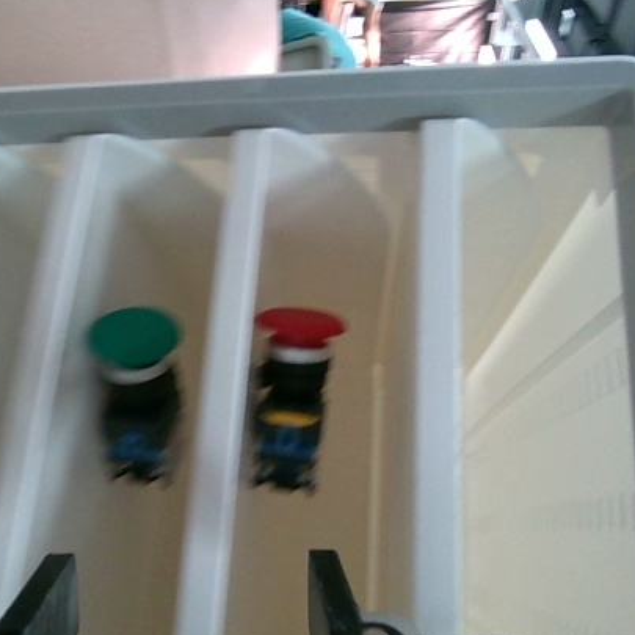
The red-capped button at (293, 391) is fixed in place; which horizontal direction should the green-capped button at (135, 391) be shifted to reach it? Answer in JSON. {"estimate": "right"}
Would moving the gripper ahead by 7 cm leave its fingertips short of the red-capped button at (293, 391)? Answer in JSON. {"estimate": true}
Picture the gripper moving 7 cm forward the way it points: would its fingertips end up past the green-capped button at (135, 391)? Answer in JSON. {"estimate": false}
